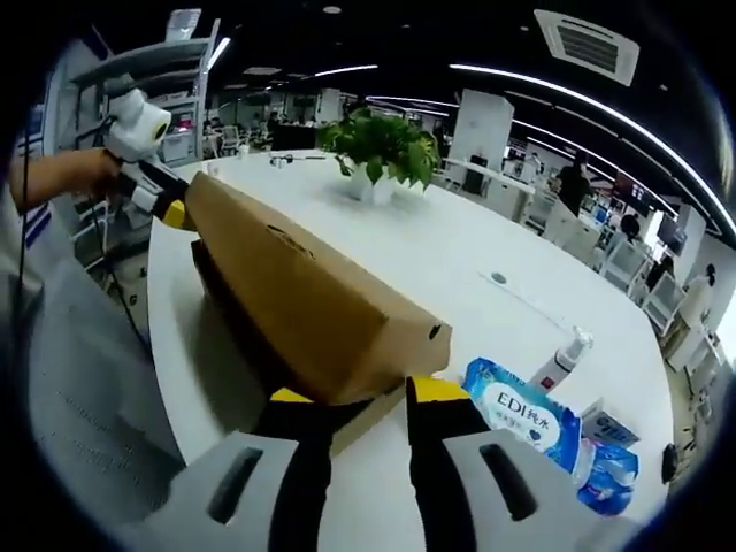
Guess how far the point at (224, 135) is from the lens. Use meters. 4.13 m
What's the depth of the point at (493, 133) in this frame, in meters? 4.26 m
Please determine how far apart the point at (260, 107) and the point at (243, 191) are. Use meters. 6.47 m
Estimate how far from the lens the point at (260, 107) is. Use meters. 4.96 m
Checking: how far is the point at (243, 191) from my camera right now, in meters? 0.70 m
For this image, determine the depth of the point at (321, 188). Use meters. 0.81 m
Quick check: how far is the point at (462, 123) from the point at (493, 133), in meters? 0.76 m
